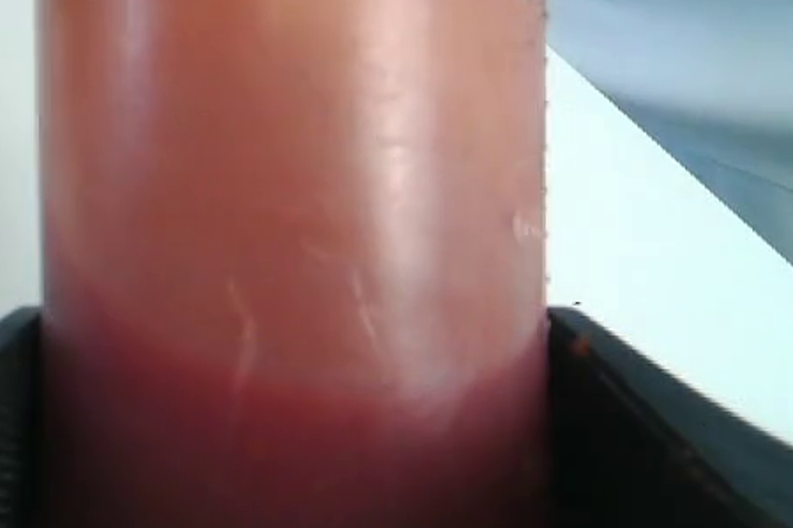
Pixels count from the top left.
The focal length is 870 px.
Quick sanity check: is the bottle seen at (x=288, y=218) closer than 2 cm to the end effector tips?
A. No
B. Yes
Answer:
A. No
